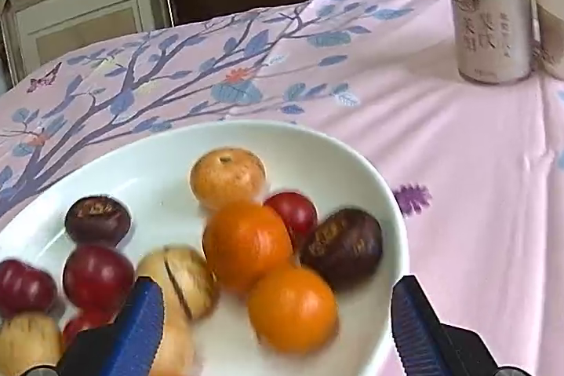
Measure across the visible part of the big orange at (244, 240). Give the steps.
True span: about 4.0 cm
Edge pixels: (209, 265), (279, 217)
Apparent span = sqrt((279 - 209)^2 + (265 - 217)^2) = 85 px
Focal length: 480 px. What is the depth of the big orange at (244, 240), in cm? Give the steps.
Depth = focal length * true span / apparent span = 480 * 4.0 / 85 = 22.6 cm
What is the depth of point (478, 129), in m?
0.30
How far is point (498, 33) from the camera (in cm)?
31.6
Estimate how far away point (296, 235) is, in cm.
23.6
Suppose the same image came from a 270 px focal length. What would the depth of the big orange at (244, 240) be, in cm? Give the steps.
Depth = focal length * true span / apparent span = 270 * 4.0 / 85 = 12.7 cm
